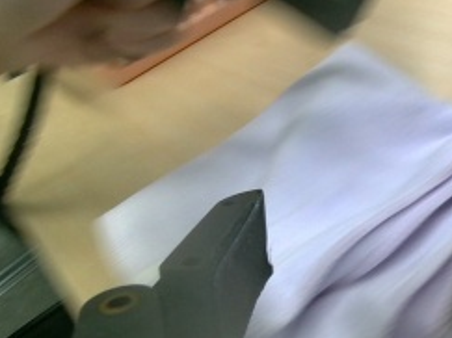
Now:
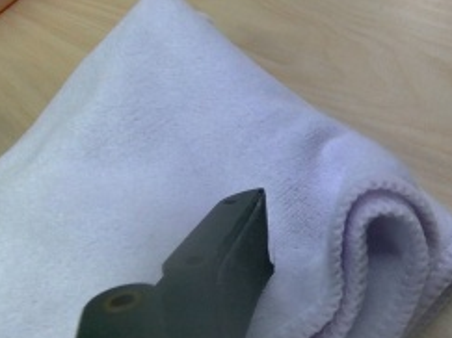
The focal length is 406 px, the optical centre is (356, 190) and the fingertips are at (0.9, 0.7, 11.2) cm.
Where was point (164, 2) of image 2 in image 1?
[355, 53]
